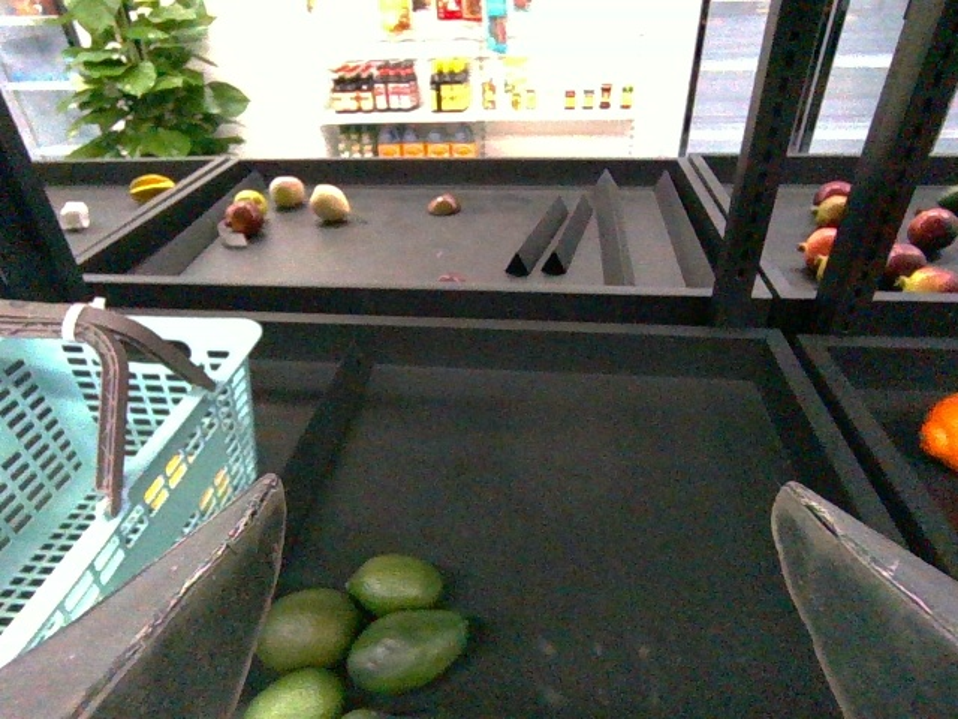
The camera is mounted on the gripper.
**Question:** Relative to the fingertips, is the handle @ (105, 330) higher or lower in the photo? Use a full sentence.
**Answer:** In the photo, the handle @ (105, 330) appears higher than the fingertips.

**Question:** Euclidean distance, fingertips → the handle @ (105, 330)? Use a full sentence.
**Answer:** The distance separating the handle @ (105, 330) from the fingertips is 390 mm.

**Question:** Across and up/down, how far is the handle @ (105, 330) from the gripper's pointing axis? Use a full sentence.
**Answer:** The gripper should go 256 mm to the left and 106 mm down.

